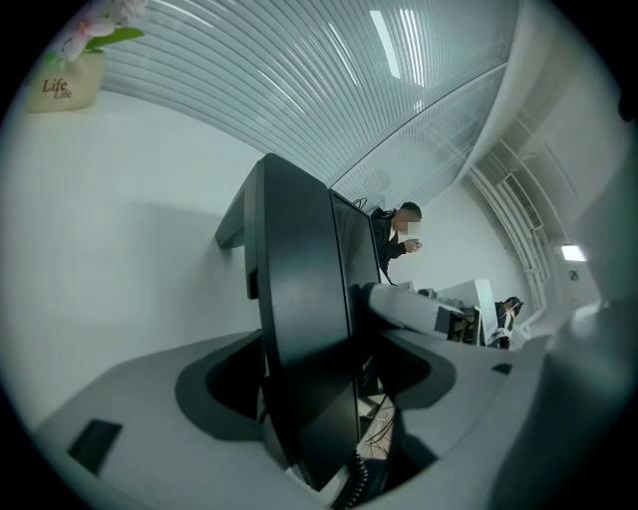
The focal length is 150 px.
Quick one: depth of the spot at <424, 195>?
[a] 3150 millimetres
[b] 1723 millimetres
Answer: b
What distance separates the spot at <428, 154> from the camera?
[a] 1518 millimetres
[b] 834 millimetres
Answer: b
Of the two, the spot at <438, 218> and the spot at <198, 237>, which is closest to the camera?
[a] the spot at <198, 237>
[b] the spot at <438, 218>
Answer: a
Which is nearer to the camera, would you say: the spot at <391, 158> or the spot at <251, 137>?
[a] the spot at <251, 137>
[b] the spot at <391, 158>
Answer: a
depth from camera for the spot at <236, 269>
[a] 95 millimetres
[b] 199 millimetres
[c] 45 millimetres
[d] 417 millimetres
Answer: b
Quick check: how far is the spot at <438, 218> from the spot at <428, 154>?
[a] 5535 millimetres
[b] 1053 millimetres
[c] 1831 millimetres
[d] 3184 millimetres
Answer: c
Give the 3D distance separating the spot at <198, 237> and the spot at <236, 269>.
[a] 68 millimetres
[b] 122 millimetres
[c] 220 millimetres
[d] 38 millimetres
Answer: a
